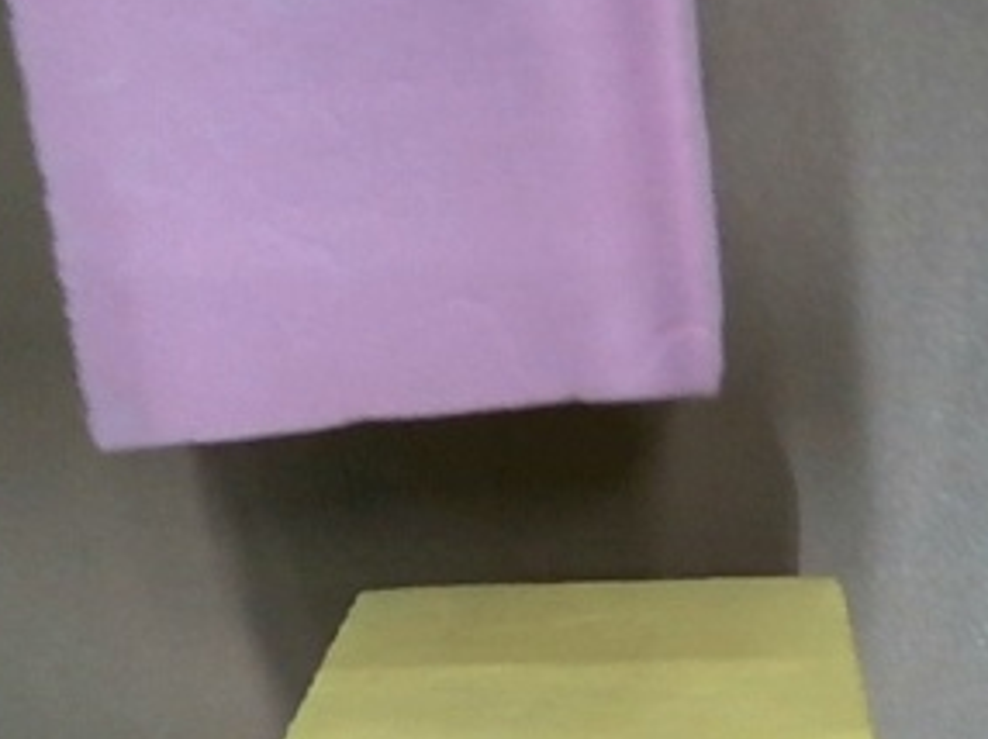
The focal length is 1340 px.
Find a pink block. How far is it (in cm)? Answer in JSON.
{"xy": [357, 25], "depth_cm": 12.4}
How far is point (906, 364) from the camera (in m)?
0.184
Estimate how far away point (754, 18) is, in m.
0.175
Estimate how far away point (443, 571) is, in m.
0.193
